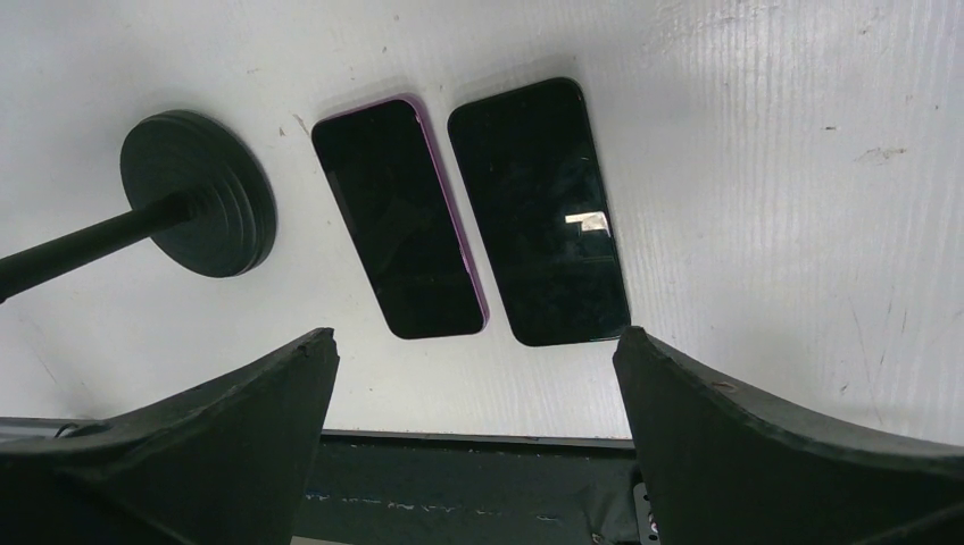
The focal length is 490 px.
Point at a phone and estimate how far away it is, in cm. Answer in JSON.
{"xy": [520, 135], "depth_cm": 25.0}
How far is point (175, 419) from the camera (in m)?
0.080
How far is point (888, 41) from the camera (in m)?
0.196
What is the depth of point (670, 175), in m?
0.243
